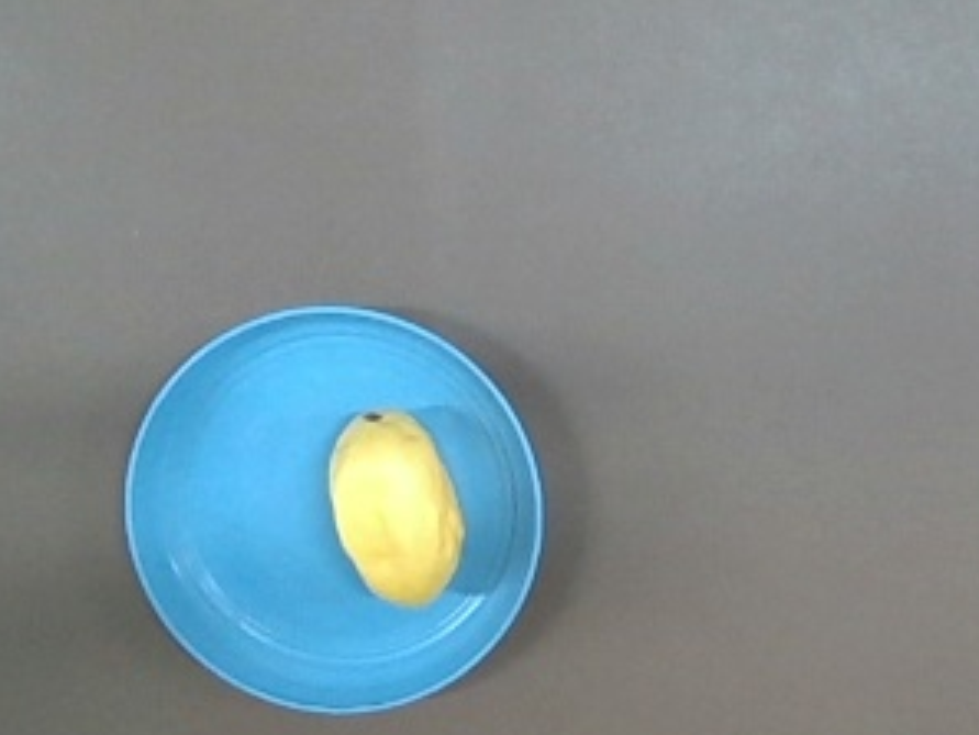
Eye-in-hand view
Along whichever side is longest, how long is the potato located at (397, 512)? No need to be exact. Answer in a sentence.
Along its longest axis, the potato located at (397, 512) measures 4 inches.
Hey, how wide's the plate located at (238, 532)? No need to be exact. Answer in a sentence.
Width-wise, the plate located at (238, 532) comes in at 8 inches.
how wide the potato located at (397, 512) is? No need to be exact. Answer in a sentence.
The span of the potato located at (397, 512) from edge to edge is 2 inches.
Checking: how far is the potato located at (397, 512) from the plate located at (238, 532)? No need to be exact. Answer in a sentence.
Between the potato located at (397, 512) and the plate located at (238, 532), the distance is 4 inches.
